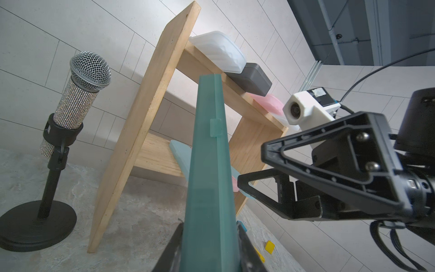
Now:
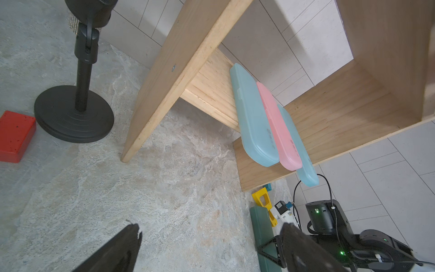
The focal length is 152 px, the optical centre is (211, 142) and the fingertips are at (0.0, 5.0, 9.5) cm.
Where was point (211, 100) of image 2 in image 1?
[156, 161]
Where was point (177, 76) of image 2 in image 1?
[129, 153]
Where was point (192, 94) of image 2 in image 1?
[142, 161]
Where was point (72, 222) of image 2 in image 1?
out of view
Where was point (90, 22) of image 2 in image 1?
[63, 143]
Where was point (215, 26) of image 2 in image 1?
[145, 119]
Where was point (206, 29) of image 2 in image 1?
[140, 124]
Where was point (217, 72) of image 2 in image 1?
[159, 148]
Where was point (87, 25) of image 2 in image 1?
[60, 146]
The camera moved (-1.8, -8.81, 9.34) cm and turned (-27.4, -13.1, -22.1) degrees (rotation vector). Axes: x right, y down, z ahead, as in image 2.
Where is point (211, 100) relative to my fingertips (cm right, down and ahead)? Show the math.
Match in image 1: (156, 161)
Lens distortion: small, but non-square pixels can throw off triangulation
Depth by eye ≈ 21.6 cm
Right of the camera ≈ -0.1 cm
Down from the camera ≈ -5.7 cm
Offset = (right, down, depth) - fingertips = (-0.1, -5.7, 21.6) - (0.0, 5.0, 9.5) = (-0.1, -10.7, 12.1) cm
Between the fingers? no
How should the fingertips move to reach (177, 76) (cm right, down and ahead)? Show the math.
Match in image 1: (129, 153)
Lens distortion: small, but non-square pixels can throw off triangulation
Depth by eye ≈ 16.9 cm
Right of the camera ≈ -3.7 cm
Down from the camera ≈ -6.9 cm
Offset = (right, down, depth) - fingertips = (-3.7, -6.9, 16.9) - (0.0, 5.0, 9.5) = (-3.7, -11.9, 7.4) cm
Between the fingers? no
